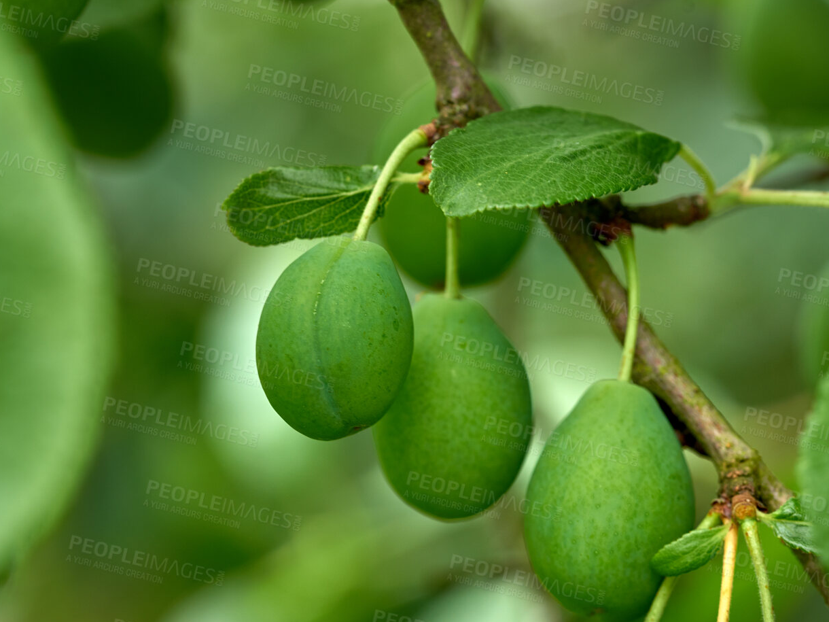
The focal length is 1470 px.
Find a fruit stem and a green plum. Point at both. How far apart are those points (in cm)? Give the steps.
Fruit stem: at (764, 599), depth: about 18.0 cm
Green plum: at (607, 501), depth: about 18.6 cm
Offset across the image: about 2.2 cm
Depth offset = 18.6 - 18.0 = 0.6 cm
Distance = sqrt(offset across the image^2 + depth offset^2) = sqrt(2.2^2 + 0.6^2) = 2.3 cm
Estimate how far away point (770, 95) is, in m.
0.348
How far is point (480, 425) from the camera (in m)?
0.198
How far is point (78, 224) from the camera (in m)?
0.143
